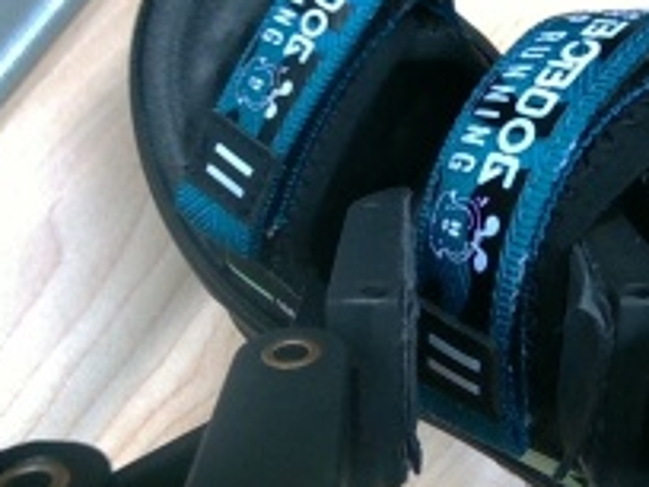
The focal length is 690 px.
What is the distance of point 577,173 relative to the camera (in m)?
0.095

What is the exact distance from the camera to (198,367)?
222 millimetres

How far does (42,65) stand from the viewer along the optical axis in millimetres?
231

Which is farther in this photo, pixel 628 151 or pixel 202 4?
pixel 202 4

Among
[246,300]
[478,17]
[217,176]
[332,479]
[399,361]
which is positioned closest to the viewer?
[332,479]

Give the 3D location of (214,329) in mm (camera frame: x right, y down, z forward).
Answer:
(-33, 27, 222)

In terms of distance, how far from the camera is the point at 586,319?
3.28 inches

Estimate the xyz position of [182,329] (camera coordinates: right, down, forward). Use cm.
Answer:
(-4.3, 2.7, 22.3)

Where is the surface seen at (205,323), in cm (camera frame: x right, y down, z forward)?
(-3.6, 2.5, 22.3)

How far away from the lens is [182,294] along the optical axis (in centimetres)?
22.4

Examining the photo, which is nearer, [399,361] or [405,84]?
[399,361]

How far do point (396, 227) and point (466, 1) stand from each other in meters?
0.148

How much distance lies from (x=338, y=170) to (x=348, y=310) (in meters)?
0.054

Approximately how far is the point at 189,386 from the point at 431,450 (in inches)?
3.08

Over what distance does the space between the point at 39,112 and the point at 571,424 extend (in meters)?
0.197

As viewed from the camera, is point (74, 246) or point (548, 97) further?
point (74, 246)

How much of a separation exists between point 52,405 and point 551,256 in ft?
0.591

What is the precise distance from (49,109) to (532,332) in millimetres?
185

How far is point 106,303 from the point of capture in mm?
225

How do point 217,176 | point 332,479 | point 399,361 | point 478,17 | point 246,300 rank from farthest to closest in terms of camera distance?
point 478,17, point 246,300, point 217,176, point 399,361, point 332,479

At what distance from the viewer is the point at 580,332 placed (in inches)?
3.34

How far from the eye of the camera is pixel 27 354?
22.6cm

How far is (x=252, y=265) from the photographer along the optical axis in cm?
13.6
